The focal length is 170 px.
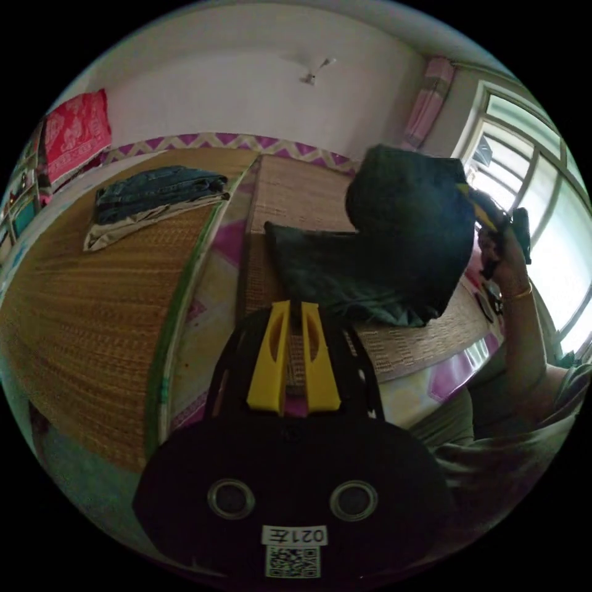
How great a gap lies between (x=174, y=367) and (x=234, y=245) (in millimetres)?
292

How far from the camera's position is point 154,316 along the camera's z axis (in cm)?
20.7

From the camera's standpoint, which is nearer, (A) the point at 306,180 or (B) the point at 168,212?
(B) the point at 168,212

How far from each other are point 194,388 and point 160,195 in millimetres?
483

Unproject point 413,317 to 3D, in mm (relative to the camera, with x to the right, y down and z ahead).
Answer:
(263, 39, 350)

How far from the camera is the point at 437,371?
0.308 metres

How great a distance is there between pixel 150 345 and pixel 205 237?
0.857 feet

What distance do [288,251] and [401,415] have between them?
39.7cm

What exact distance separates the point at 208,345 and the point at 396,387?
326mm

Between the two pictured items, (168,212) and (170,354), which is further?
(168,212)

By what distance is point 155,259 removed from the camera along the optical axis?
10.50 inches

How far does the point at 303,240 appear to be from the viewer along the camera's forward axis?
40.6 cm

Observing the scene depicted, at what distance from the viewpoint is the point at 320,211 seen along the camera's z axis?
2.059 feet

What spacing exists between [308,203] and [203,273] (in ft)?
1.758

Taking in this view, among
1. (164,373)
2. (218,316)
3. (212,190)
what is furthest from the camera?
(212,190)

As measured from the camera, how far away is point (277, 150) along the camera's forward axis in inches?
58.80

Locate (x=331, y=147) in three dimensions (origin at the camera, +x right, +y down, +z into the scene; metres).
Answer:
(0.371, -1.776, 1.532)

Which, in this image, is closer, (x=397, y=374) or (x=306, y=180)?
(x=397, y=374)

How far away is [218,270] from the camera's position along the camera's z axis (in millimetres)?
325

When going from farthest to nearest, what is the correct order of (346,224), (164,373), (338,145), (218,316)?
(338,145), (346,224), (218,316), (164,373)

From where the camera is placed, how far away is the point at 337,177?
1.356 meters

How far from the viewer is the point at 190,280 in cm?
27.1

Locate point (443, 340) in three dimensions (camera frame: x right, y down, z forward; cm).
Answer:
(39.0, 11.0, 36.9)
